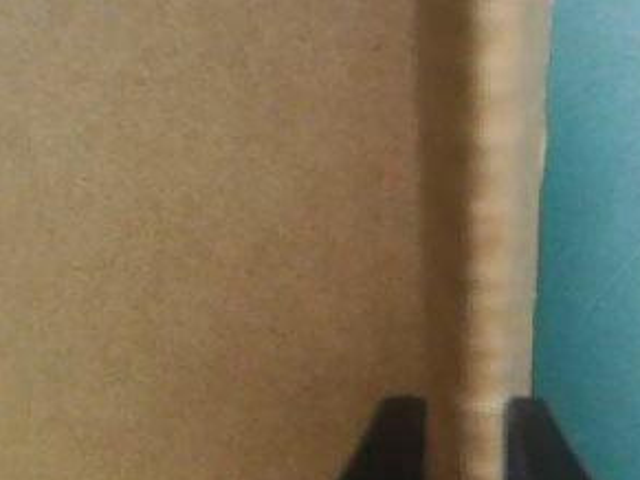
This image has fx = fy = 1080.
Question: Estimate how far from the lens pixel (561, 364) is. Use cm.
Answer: I'd say 29.6cm.

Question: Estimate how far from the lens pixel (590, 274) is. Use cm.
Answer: I'd say 29.7cm.

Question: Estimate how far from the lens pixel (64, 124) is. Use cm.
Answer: I'd say 16.8cm.

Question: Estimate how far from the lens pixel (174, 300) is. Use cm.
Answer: I'd say 17.0cm.

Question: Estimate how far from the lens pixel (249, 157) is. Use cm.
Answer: I'd say 16.0cm.

